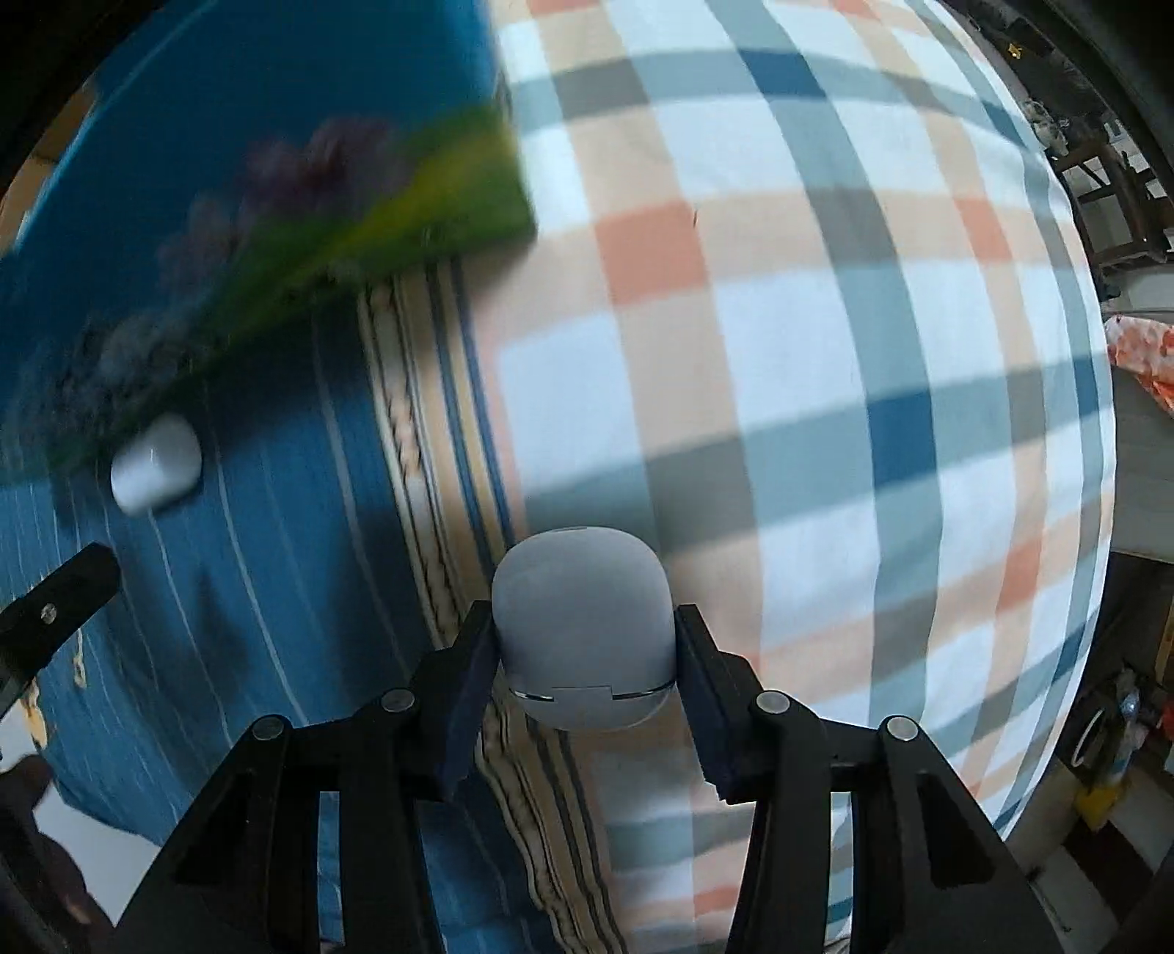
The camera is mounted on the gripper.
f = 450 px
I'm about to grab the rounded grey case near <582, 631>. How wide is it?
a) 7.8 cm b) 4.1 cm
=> b
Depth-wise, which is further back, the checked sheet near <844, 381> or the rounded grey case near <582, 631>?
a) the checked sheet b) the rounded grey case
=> a
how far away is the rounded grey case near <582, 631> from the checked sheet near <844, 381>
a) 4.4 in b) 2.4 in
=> a
